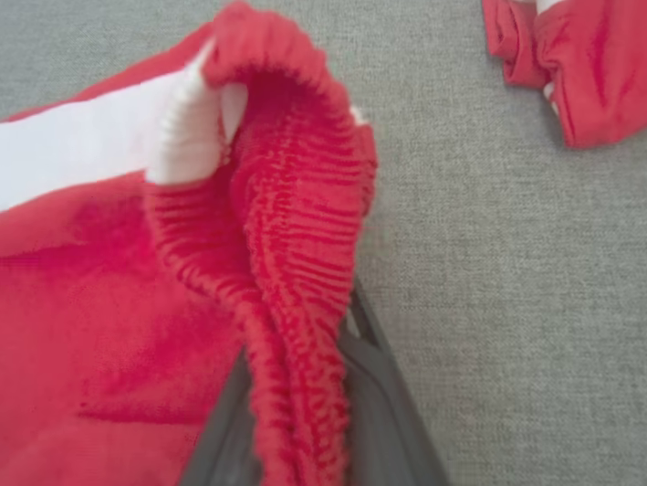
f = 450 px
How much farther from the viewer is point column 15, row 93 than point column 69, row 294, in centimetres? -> Point column 15, row 93 sits 4.8 cm further back.
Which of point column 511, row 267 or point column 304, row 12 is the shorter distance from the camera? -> Point column 511, row 267 is closest.
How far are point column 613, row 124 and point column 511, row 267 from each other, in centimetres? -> Straight line: 5.4 cm.
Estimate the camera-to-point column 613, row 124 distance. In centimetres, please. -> Roughly 13.6 cm.
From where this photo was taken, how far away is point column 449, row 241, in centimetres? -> I'd say 13.9 cm.
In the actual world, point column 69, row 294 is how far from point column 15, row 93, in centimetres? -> The distance is about 10.8 cm.
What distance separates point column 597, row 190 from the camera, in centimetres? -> 14.1 cm or so.
